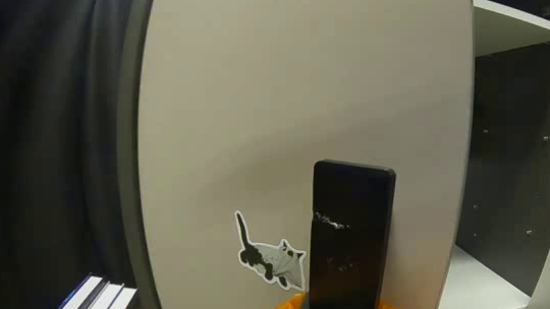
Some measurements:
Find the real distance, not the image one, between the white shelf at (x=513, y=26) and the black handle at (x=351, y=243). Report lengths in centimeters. about 40.9 cm
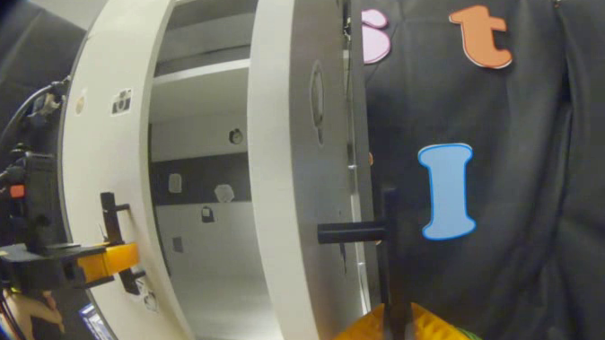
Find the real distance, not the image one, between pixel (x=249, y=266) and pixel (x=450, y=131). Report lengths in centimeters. about 62.5 cm
